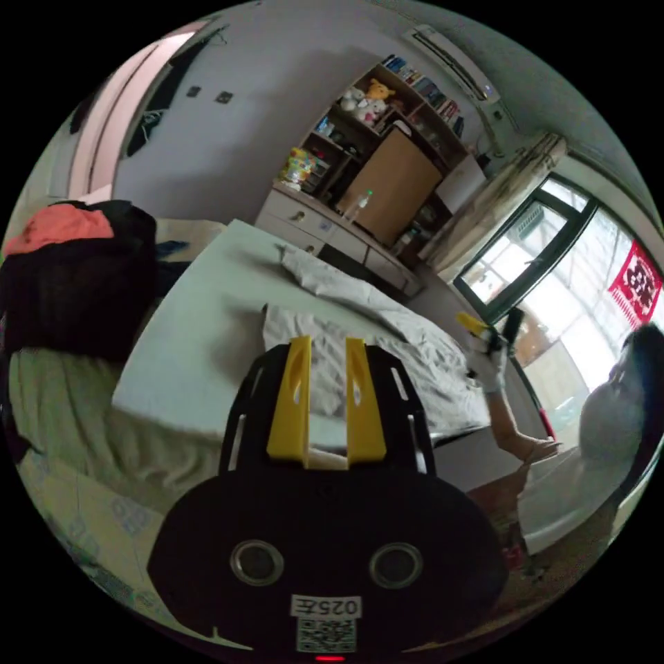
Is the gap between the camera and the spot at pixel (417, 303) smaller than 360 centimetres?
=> yes
